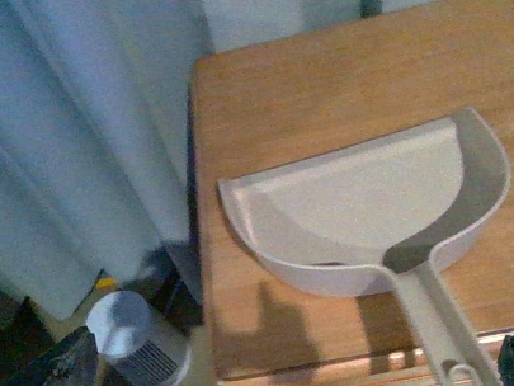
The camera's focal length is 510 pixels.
the small white cylinder measured width (millimeters):
112
shallower of the dustpan and the small white cylinder:
dustpan
the small white cylinder seen at [141, 344] ↔ the dustpan seen at [367, 217] distance (millimeters):
493
